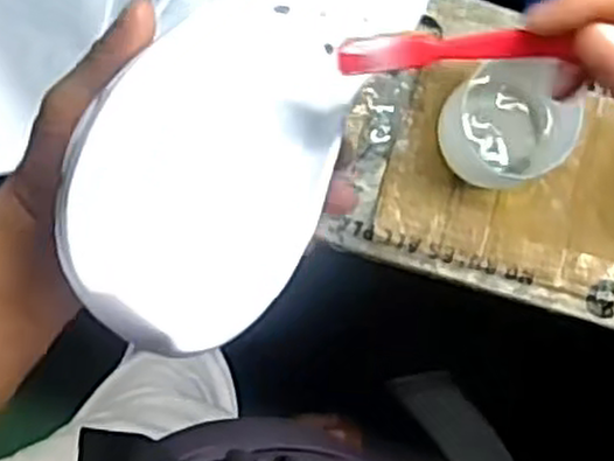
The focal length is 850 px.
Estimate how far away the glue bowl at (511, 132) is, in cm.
67.7
